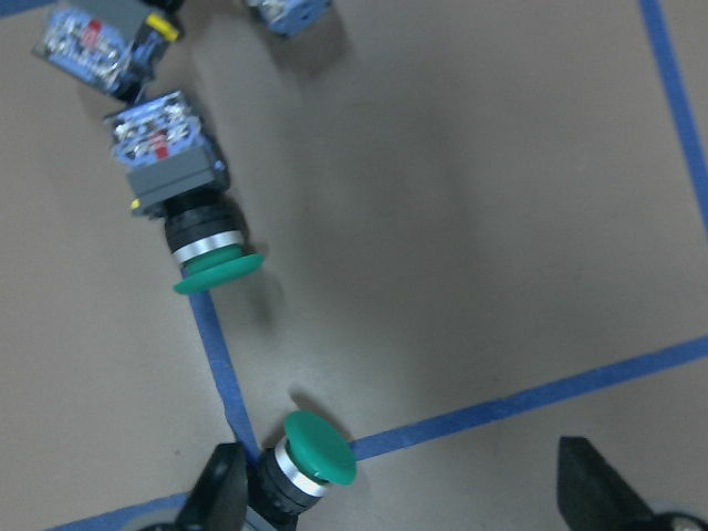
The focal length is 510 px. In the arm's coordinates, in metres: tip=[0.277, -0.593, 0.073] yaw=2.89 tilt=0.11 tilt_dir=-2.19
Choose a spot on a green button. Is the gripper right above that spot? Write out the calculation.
Green button: at (321, 453)
Spot straight below the gripper: (378, 389)
Gap right in the image ~ -0.026 m
Gap up in the image ~ -0.017 m
Image right, in the arm's axes = (cos(yaw), sin(yaw)) = (cos(2.89), sin(2.89)) = (-0.969, 0.249)
Image up, in the arm's axes = (-sin(yaw), cos(yaw)) = (-0.249, -0.969)
Move = gap right * image right + gap up * image up = -0.026 * (-0.969, 0.249) + (-0.017) * (-0.249, -0.969) = (0.029, 0.010) m
Goal = tip + move = (0.277, -0.593) + (0.029, 0.010) = (0.306, -0.583) m
Length of the move = sqrt(0.029**2 + 0.010**2) = 0.031 m
Lined up (within 0.02 m)? 0.031 >= 0.02, so no
